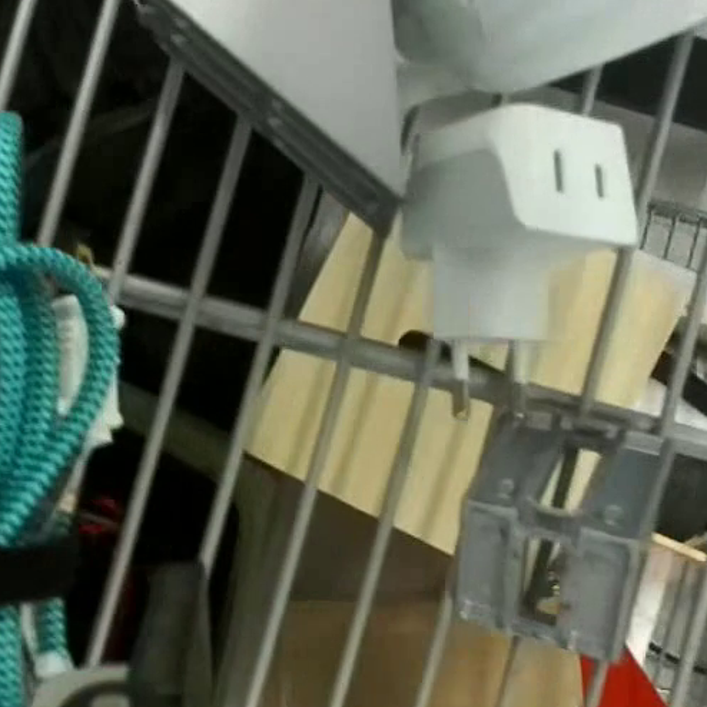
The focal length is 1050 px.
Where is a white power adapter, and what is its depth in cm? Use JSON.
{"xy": [520, 178], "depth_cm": 22.2}
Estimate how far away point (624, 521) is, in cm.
24.9
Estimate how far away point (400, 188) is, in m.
0.229
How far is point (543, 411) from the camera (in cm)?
26.8
